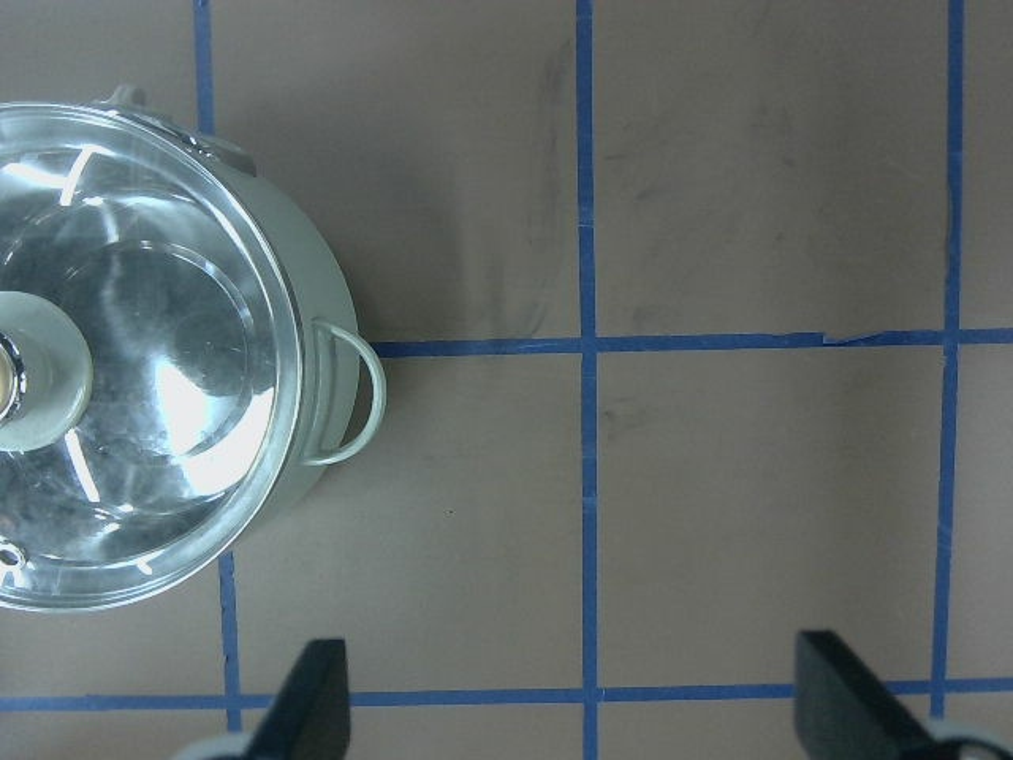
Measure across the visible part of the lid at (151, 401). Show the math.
Real size ≈ 21.9 cm
Edges: (151, 130), (151, 592)
Size in pixels = 592 − 130 = 462 px
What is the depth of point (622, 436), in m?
0.481
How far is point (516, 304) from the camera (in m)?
0.473
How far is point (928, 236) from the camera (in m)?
0.468
